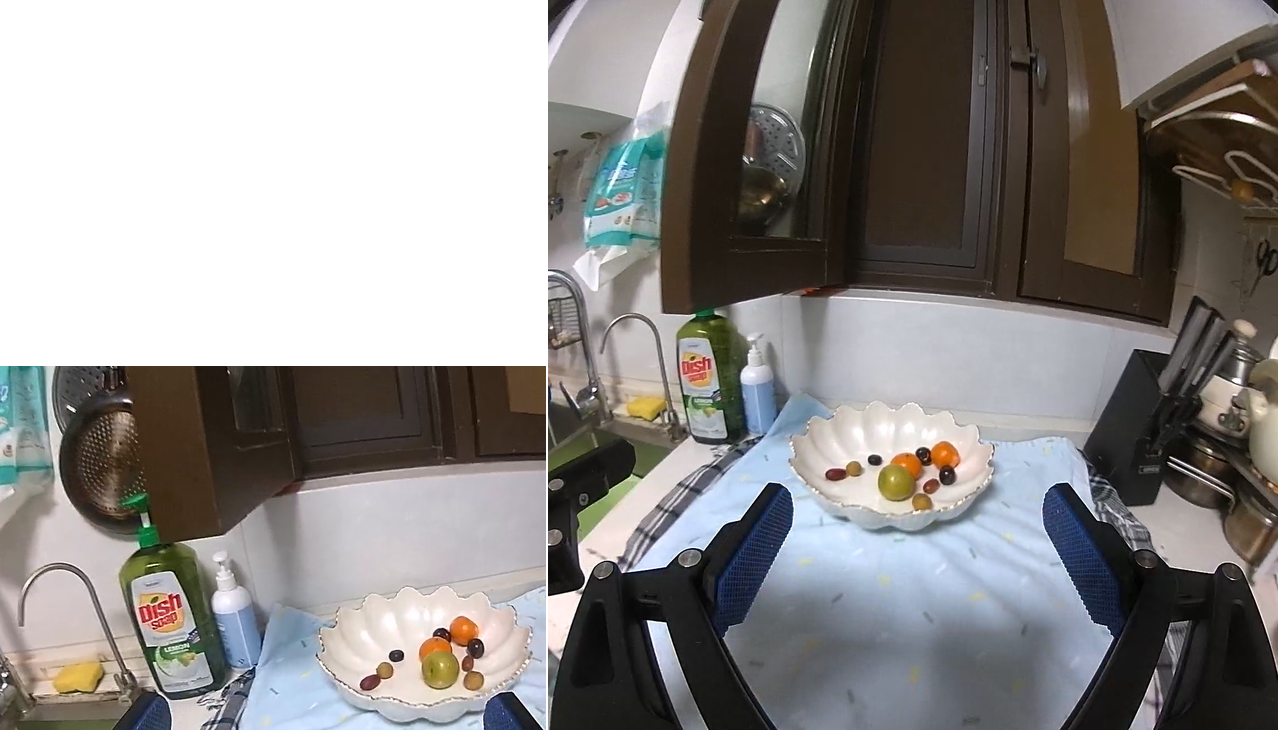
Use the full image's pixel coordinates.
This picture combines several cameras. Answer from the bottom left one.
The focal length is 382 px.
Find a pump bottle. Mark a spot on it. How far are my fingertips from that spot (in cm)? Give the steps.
Where the fingertips would meet: at (326, 684), depth ≈ 13.1 cm
Pump bottle: at (236, 614), depth ≈ 52.9 cm
Forward = object depth - fingertip depth = 52.9 - 13.1 = 39.8 cm
Right of the fingertips ≈ -12.8 cm
Down from the fingertips ≈ 0.6 cm
Straight-line distance = √(forward² + right² + down²) = √(39.8² + (-12.8)² + 0.6²) = 41.8 cm
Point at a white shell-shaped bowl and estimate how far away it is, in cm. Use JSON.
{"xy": [369, 626], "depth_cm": 58.5}
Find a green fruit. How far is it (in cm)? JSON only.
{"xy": [440, 670], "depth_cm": 45.1}
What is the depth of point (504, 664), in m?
0.456
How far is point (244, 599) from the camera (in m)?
0.540
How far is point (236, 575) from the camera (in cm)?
58.6
